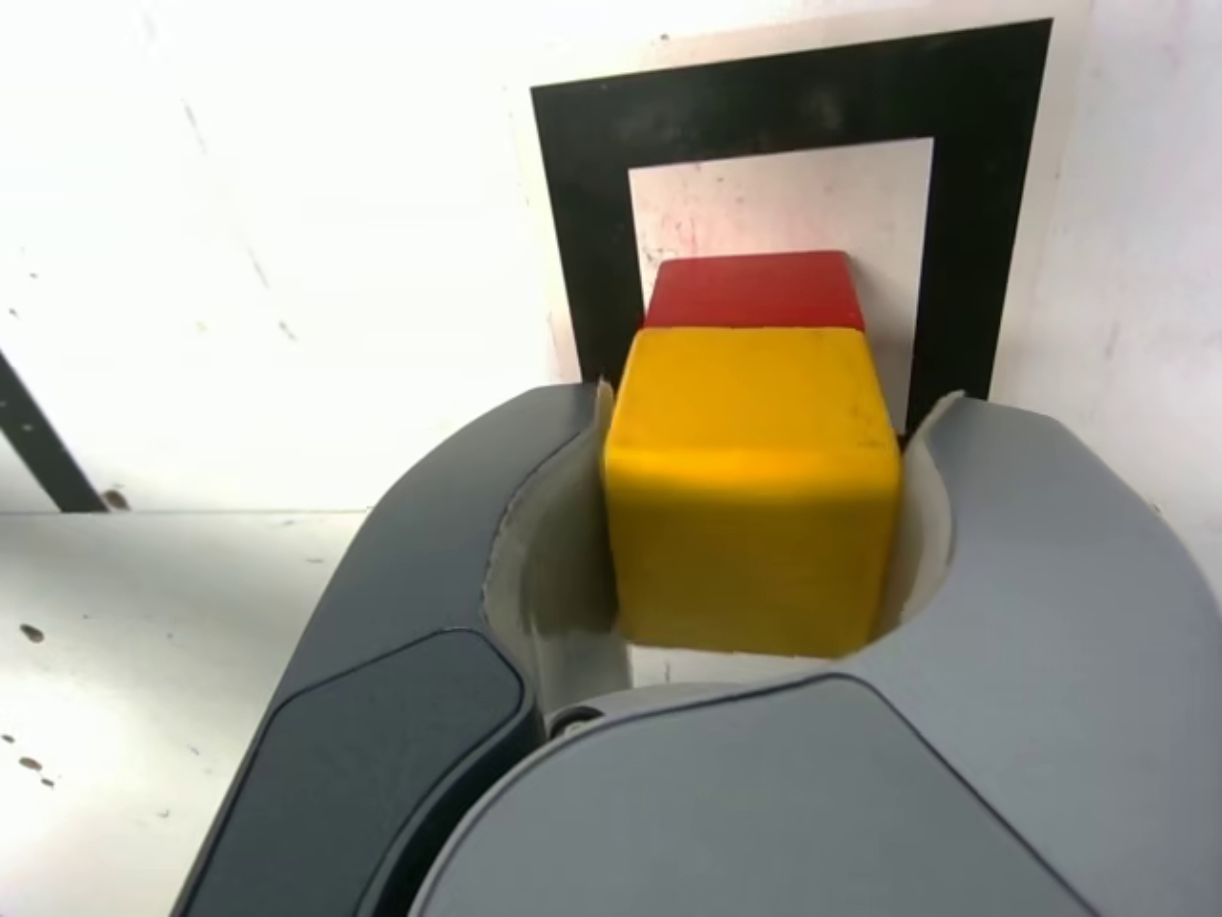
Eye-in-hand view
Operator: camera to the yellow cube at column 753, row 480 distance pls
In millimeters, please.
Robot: Somewhere near 99 millimeters.
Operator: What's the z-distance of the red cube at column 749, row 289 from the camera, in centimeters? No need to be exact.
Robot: The camera is 15 centimeters from the red cube at column 749, row 289.
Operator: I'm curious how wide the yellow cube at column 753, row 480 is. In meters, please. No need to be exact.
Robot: Around 0.04 meters, I'd say.
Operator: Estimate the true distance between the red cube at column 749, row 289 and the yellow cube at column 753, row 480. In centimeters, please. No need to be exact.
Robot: My estimate is 6 centimeters.
